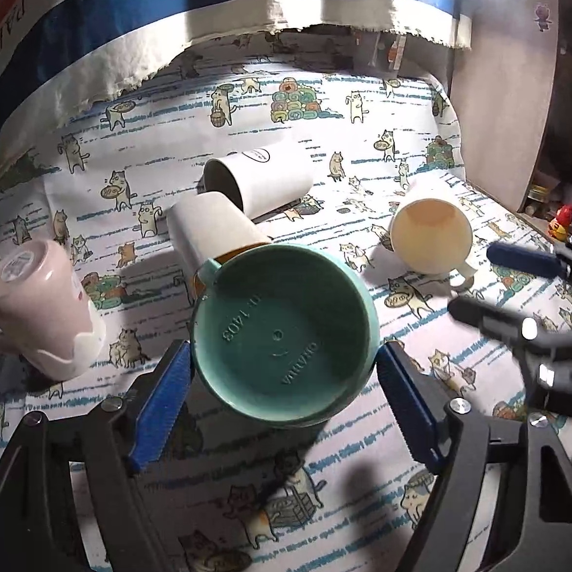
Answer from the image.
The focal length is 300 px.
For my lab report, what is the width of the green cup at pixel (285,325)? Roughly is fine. Roughly 0.07 meters.
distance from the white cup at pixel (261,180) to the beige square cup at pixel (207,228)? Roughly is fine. Roughly 0.11 meters.
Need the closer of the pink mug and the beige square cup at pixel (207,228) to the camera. The pink mug.
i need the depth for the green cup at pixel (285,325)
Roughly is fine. Roughly 0.12 meters.
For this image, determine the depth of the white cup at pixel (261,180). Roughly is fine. Roughly 0.30 meters.
